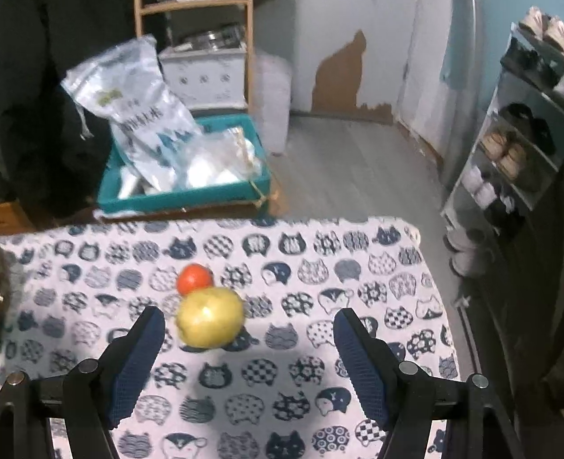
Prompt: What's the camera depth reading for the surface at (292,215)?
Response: Roughly 98.2 centimeters from the viewpoint.

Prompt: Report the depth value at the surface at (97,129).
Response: Estimated at 49.9 centimeters.

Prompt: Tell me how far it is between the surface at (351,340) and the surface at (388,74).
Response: Around 176.9 centimeters, point to point.

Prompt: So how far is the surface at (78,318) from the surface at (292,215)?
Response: Roughly 78.7 centimeters in a straight line.

